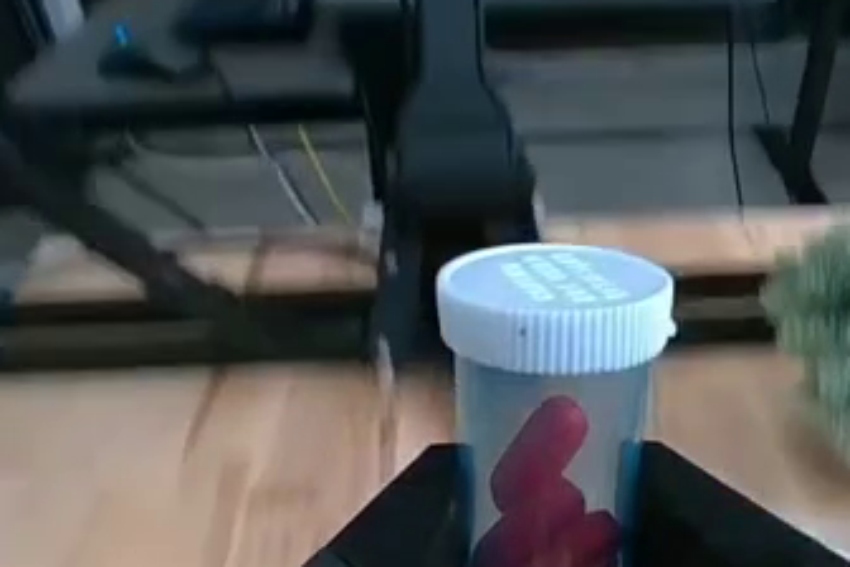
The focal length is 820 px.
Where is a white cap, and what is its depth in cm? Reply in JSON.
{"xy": [552, 310], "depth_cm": 8.3}
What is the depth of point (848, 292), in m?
0.415
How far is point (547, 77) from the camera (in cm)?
331.4
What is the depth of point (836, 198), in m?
2.461
